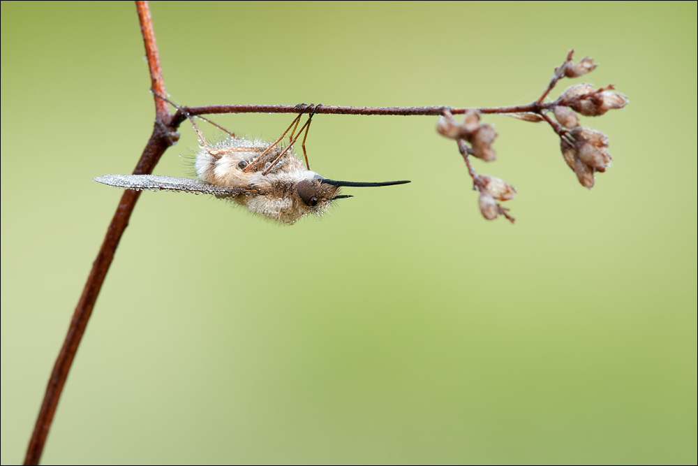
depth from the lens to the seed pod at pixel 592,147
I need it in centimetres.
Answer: About 4.7 cm.
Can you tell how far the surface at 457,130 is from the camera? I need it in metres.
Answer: About 0.045 m.
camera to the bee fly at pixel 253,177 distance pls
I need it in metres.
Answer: About 0.064 m.
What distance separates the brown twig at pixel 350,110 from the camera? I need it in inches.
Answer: About 1.9 in.
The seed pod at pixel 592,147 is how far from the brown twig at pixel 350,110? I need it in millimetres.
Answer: About 15 mm.
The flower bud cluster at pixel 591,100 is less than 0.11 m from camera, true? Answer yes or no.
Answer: Yes.
